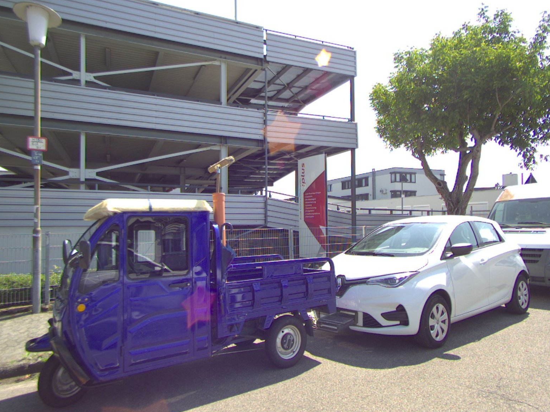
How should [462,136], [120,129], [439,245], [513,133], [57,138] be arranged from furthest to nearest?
[462,136] → [513,133] → [57,138] → [120,129] → [439,245]

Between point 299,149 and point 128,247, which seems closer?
point 128,247

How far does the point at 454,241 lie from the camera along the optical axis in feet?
18.1

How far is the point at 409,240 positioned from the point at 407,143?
1358cm

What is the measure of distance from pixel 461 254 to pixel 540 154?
13.5 m

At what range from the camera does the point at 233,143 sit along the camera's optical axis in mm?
12923

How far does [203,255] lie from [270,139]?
35.1 feet

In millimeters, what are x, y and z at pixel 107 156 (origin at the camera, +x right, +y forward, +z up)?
(-7911, 16021, 2258)

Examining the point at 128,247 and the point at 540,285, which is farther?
the point at 540,285

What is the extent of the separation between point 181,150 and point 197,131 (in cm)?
308

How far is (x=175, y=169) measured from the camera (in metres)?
19.7

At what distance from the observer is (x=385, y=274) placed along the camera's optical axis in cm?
416

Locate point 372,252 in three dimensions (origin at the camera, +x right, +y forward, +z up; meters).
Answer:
(1.35, 4.97, -0.63)

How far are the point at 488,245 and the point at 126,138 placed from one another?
10.4 meters

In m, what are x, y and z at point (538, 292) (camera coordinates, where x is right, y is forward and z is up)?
(5.21, 7.19, -1.66)

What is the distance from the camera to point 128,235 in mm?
2804

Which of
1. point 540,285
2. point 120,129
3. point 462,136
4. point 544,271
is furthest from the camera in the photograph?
point 462,136

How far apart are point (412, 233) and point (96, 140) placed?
11788 millimetres

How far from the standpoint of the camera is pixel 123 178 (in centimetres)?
2459

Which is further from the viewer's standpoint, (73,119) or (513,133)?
(513,133)

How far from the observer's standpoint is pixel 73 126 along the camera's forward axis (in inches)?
418

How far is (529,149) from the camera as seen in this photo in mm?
15020

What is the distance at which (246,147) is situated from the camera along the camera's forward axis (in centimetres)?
1313
